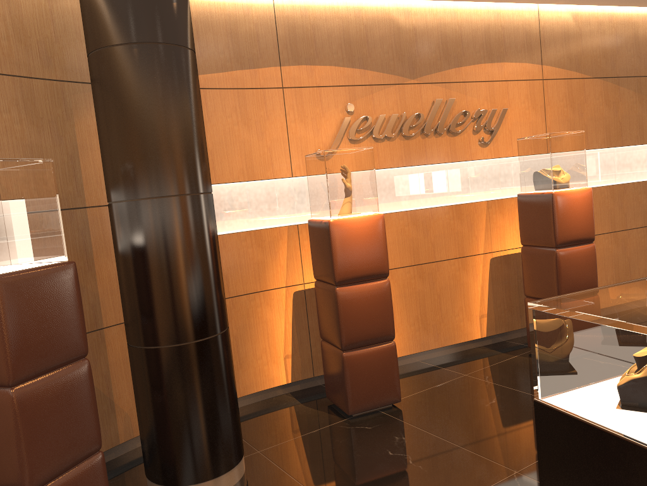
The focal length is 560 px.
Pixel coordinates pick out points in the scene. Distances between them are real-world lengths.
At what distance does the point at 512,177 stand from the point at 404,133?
1319mm

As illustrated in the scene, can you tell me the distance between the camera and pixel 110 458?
12.9 feet

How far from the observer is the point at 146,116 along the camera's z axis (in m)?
3.06

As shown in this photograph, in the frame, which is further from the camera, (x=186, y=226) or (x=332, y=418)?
(x=332, y=418)

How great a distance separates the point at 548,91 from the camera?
18.8ft

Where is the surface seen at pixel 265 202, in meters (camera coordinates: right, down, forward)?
(-0.48, -0.33, 4.67)

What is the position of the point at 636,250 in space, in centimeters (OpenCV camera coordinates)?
(352, 9, 630)

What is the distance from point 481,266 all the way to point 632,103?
2.63m

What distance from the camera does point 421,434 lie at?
382 cm

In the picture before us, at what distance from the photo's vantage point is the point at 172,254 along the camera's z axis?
3.14 m

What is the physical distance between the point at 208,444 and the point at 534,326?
6.80 feet

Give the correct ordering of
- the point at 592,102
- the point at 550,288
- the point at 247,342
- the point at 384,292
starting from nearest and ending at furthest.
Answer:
the point at 384,292 → the point at 247,342 → the point at 550,288 → the point at 592,102

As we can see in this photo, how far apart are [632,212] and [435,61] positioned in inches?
116

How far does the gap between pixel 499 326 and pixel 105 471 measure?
4022 mm

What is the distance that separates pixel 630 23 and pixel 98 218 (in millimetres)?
5818

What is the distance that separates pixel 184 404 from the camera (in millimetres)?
3208

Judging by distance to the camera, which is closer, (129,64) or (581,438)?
(581,438)

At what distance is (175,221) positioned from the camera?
3.14m

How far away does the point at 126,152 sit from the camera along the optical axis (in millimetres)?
3077

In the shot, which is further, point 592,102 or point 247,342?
point 592,102

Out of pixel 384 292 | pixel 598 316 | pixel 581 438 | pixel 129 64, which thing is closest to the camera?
pixel 598 316

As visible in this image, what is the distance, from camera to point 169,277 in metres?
3.14

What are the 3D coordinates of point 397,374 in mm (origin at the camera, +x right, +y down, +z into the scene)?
(569, 1005, 4296)
